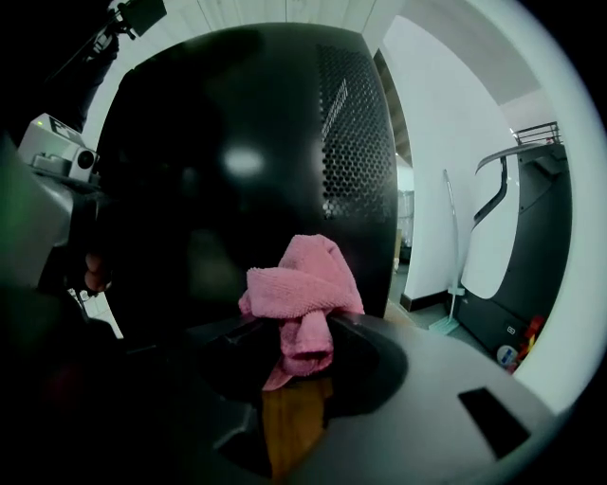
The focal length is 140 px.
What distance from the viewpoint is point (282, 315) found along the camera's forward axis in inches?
3.33

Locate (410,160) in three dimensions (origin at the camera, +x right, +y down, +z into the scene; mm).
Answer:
(1946, -1409, 1995)

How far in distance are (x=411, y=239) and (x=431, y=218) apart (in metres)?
1.220

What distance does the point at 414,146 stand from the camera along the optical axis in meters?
0.724

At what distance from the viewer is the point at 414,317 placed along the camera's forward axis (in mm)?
755

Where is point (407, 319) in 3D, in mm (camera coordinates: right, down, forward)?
(716, 537, 760)

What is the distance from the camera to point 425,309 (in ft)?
2.670

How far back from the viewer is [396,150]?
200.3 cm

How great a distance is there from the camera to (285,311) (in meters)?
0.084

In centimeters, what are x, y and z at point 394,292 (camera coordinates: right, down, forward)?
(86.6, 48.6, 115.2)

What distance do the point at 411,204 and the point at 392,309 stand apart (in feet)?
5.224

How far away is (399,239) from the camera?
1.707m

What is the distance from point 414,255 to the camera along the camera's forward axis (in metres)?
0.847

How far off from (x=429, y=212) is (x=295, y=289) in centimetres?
109.5

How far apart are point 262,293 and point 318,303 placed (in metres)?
0.036

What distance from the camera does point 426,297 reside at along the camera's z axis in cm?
82.7
